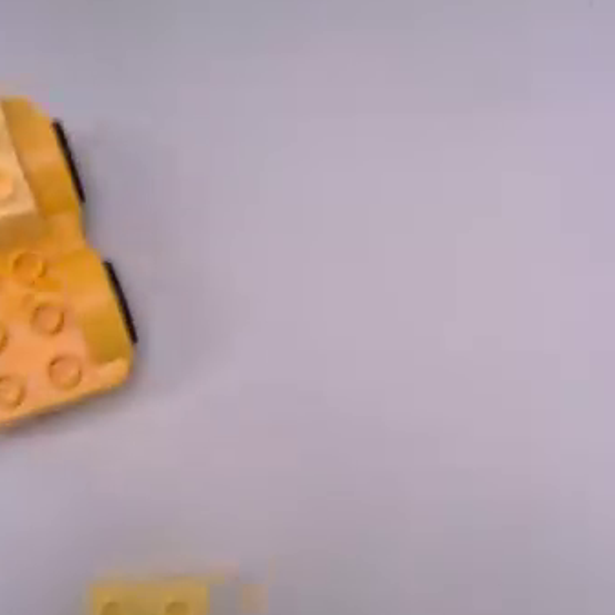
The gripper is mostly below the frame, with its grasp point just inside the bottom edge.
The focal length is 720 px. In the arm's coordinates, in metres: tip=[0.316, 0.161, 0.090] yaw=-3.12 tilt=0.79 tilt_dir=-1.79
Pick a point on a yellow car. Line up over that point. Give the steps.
Yellow car: pixel (11, 322)
Spot straight below the gripper: (236, 571)
Gap right in the image ≈ -0.066 m
Gap up in the image ≈ 0.065 m
Image right, in the arm's axes = (cos(yaw), sin(yaw)) = (cos(-3.12), sin(-3.12)) = (-1.000, -0.022)
Image up, in the arm's axes = (-sin(yaw), cos(yaw)) = (0.022, -1.000)
Move = gap right × image right + gap up × image up = -0.066 × (-1.000, -0.022) + 0.065 × (0.022, -1.000) = (0.067, -0.064) m
New position = tip + move = (0.316, 0.161) + (0.067, -0.064) = (0.383, 0.097) m
Length of the move = √(0.067² + (-0.064)²) = 0.093 m
Lined up already (within 0.02 m)? 0.093 ≥ 0.02, so no
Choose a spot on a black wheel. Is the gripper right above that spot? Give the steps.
Black wheel: pixel (110, 267)
Spot straight below the gripper: (236, 571)
Gap right in the image ≈ -0.041 m
Gap up in the image ≈ 0.085 m
Image right, in the arm's axes = (cos(yaw), sin(yaw)) = (cos(-3.12), sin(-3.12)) = (-1.000, -0.022)
Image up, in the arm's axes = (-sin(yaw), cos(yaw)) = (0.022, -1.000)
Move = gap right × image right + gap up × image up = -0.041 × (-1.000, -0.022) + 0.085 × (0.022, -1.000) = (0.043, -0.084) m
New position = tip + move = (0.316, 0.161) + (0.043, -0.084) = (0.359, 0.077) m
Length of the move = √(0.043² + (-0.084)²) = 0.094 m
Lined up (within 0.02 m)? 0.094 ≥ 0.02, so no
